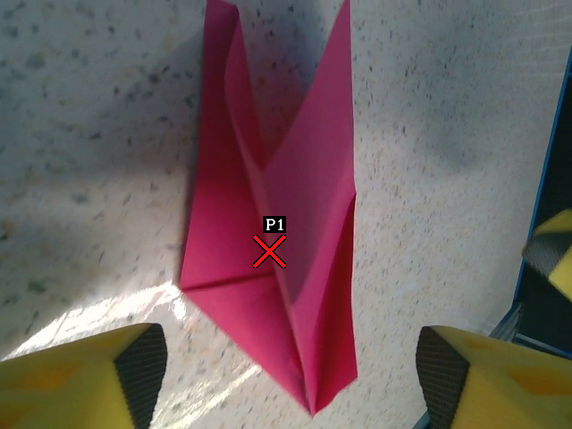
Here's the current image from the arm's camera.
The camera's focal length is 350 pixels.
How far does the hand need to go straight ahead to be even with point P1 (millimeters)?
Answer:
57
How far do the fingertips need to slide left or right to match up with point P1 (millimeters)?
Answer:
9 to the left
